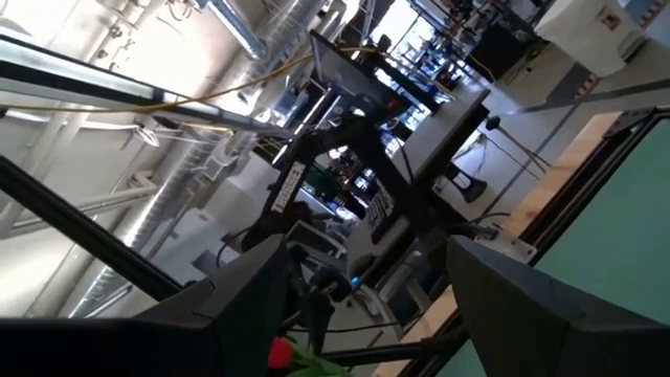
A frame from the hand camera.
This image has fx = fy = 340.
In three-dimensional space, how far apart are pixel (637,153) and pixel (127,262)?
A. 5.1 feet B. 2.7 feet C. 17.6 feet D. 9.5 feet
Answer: B
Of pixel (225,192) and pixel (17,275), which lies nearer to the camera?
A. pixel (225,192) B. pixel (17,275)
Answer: B
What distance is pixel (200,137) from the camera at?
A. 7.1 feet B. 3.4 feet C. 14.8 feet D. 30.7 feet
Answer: C
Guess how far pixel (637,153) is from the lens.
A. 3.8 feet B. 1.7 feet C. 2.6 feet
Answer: B
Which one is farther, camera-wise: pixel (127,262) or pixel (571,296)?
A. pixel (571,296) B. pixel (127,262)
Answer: B
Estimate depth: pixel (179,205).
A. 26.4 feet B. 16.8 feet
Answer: B
